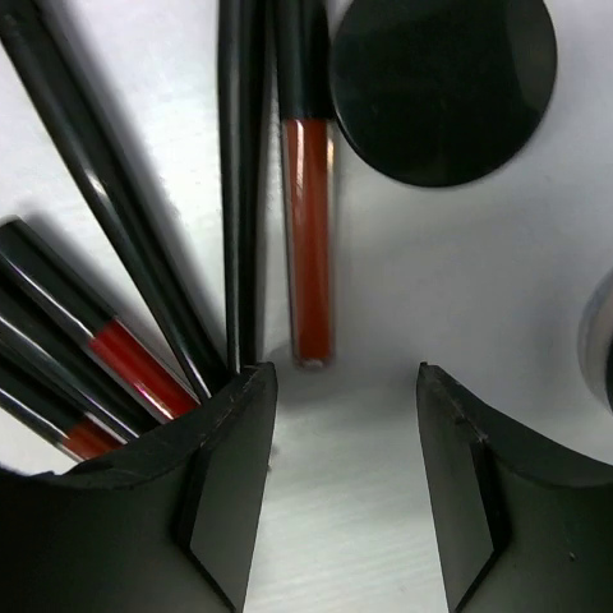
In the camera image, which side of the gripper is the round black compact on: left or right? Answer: right
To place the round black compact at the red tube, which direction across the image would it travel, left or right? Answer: left
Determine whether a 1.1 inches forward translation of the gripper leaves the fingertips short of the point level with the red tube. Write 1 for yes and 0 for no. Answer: 0
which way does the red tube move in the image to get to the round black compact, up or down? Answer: up
